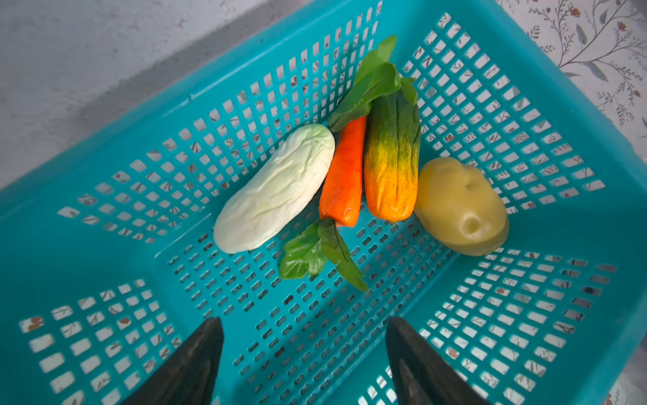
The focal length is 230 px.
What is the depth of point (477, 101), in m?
0.188
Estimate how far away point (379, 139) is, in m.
0.202
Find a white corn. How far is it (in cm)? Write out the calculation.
Pixel: (276, 189)
Edge pixels: (223, 251), (331, 133)
Size in the image = √((331 - 223)² + (251 - 133)²) = 160 px
Actual size ≈ 12.9 cm
Depth = focal length · actual size / size in the image = 230 · 12.9 / 160 = 18.5 cm
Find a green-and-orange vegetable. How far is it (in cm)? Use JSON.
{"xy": [392, 158], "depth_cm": 19.6}
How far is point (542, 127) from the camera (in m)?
0.170
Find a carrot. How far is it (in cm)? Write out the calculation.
Pixel: (341, 171)
Edge pixels: (337, 225), (350, 121)
Size in the image = √((350 - 337)² + (225 - 121)²) = 105 px
Actual size ≈ 9.6 cm
Depth = focal length · actual size / size in the image = 230 · 9.6 / 105 = 21.0 cm
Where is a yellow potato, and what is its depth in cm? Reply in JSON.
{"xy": [458, 203], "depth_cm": 18.8}
